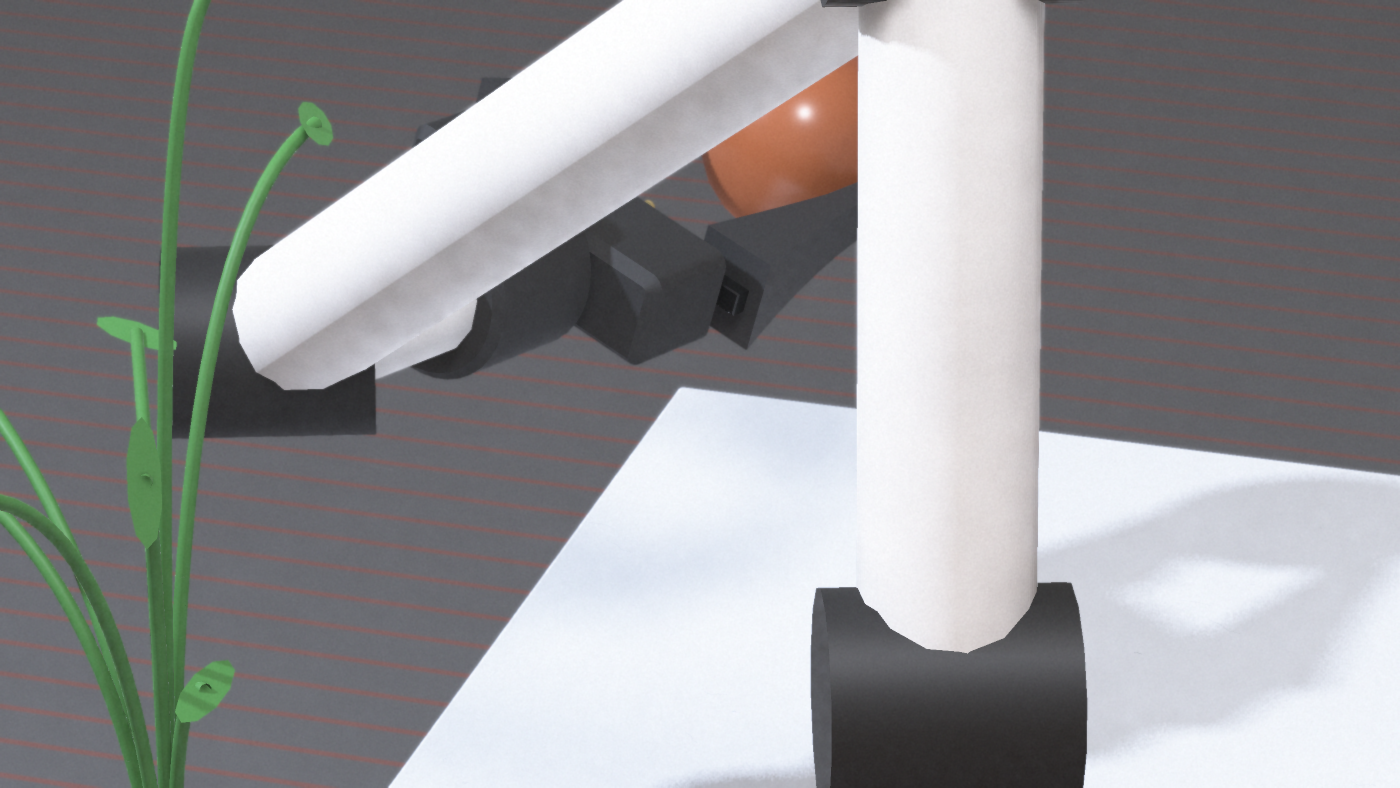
(1) What depth does the camera see the point at <295, 367> at? I need it in centimeters. Write numbers in words.
Solution: one hundred forty-four centimetres
(2) What's the distance to the point at <1255, 264> from the camera position? I need it in centimeters. Write numbers in words.
Solution: three hundred eighty-five centimetres
(3) Which one is farther, camera-wise: the point at <1249, 244> or the point at <747, 315>?
Solution: the point at <1249, 244>
(4) Work out how far the point at <165, 270> is from the camera's viewpoint. I need it in centimeters. Write numbers in words.
Solution: one hundred twenty-three centimetres
